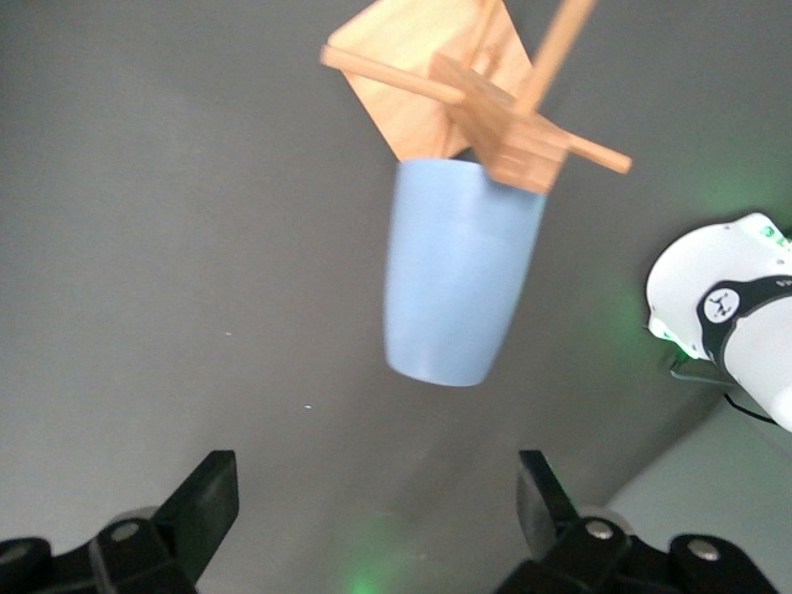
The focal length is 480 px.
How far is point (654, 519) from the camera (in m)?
0.76
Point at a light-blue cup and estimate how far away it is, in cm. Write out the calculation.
Location: (463, 228)
Endpoints: (432, 383), (476, 163)
Size in the image = √((476 - 432)² + (383 - 163)²) = 224 px
Real size ≈ 11.0 cm
Distance = focal length × real size / size in the image = 480 × 11.0 / 224 = 23.6 cm
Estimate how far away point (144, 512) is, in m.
0.12
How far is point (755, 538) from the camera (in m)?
0.66
